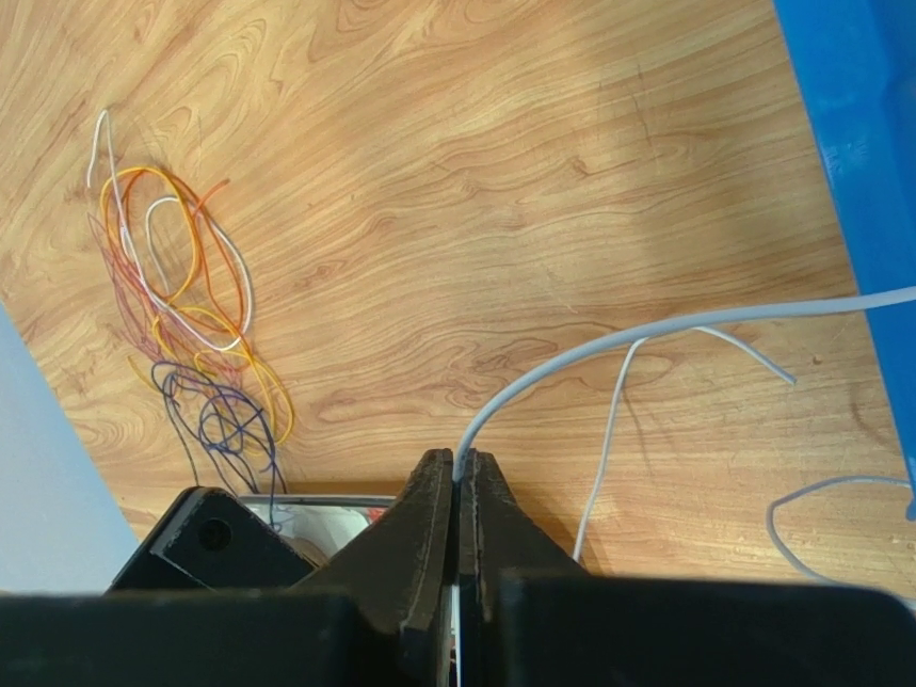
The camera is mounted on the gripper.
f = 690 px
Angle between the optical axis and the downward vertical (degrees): 48°
